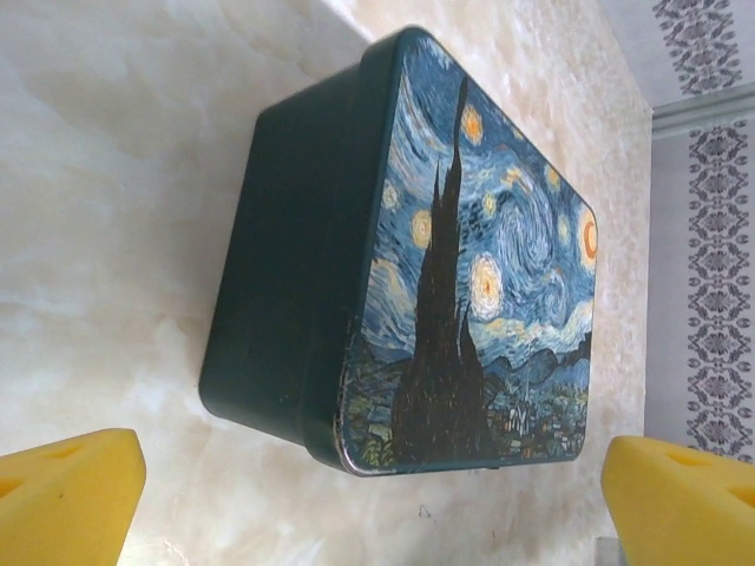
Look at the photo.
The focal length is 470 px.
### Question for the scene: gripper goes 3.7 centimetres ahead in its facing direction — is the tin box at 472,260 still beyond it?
yes

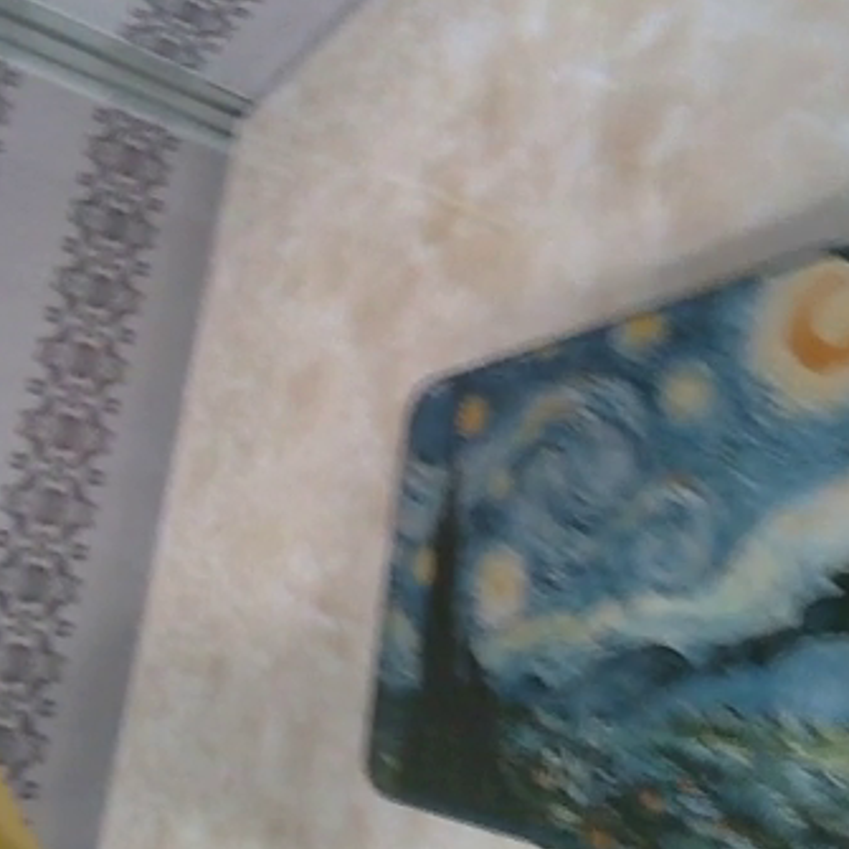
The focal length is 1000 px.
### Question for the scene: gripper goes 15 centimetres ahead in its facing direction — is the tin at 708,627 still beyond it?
no

